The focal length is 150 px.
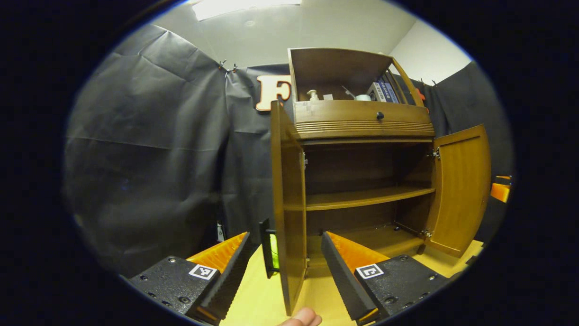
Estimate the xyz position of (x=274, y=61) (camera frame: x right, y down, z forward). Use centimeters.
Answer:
(-10.8, -86.5, 89.5)

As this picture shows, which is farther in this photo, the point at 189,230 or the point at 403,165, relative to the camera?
the point at 403,165

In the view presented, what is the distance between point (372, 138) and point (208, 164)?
645 mm

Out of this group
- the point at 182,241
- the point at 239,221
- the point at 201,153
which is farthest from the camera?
the point at 239,221

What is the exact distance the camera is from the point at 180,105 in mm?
479

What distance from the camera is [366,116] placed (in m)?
0.427

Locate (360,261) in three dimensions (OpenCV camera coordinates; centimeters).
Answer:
(5.2, 7.9, 7.8)

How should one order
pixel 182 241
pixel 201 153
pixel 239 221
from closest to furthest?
1. pixel 182 241
2. pixel 201 153
3. pixel 239 221

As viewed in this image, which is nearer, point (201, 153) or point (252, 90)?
point (201, 153)

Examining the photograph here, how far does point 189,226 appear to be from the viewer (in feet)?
1.473

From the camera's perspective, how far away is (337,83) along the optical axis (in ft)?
2.610

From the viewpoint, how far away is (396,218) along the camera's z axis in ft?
2.249

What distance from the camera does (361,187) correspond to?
75.2 centimetres

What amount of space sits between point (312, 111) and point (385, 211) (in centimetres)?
74.1

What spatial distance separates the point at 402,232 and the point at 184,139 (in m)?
1.135

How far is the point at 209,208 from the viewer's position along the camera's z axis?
0.584 metres

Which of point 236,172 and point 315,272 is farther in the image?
point 236,172

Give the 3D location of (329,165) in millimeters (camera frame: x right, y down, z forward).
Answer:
(206, 13, 768)

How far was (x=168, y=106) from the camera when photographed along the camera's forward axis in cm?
42.0

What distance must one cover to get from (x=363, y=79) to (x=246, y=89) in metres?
0.755

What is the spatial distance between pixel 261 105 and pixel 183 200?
752 mm

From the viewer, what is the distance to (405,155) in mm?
618

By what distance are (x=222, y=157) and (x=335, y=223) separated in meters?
0.724
